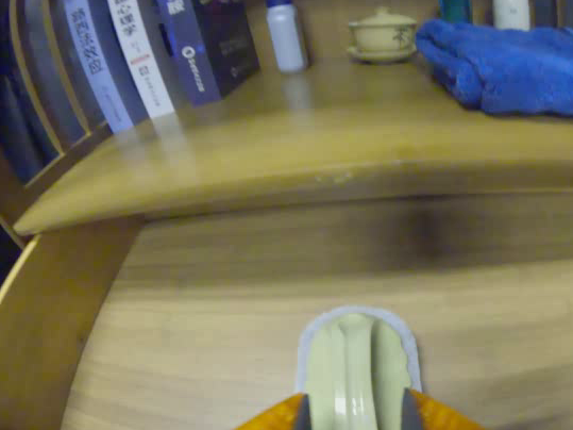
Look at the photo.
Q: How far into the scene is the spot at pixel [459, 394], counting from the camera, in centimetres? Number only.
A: 16.7
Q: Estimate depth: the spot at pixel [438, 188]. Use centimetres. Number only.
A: 31.9
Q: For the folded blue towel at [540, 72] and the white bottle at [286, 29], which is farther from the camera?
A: white bottle
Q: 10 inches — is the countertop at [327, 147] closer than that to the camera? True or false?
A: True.
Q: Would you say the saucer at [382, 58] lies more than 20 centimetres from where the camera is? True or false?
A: True.
